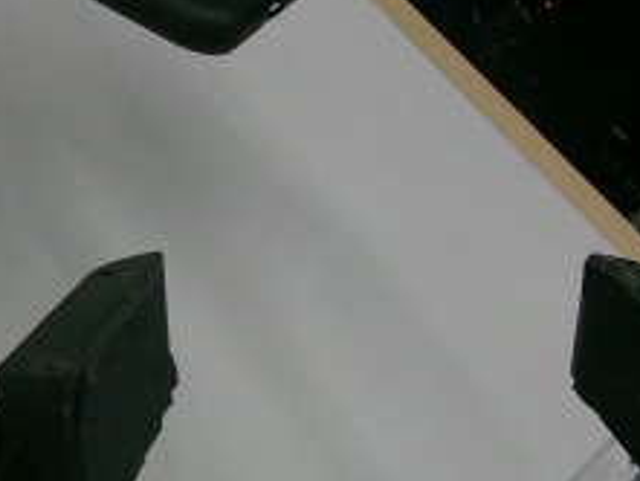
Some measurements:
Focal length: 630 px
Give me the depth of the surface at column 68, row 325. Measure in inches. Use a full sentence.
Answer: In this image, the depth of the surface at column 68, row 325 is roughly 2.9 in.
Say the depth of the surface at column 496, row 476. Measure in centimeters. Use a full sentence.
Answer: Relative to the camera, the surface at column 496, row 476 sits at a depth of 25.0 cm.
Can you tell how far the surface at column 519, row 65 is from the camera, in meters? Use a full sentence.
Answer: The z-distance from the camera to the surface at column 519, row 65 is 2.030 m.
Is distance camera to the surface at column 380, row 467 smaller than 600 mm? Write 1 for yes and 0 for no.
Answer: 1
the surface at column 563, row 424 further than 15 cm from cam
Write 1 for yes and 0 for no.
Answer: 1
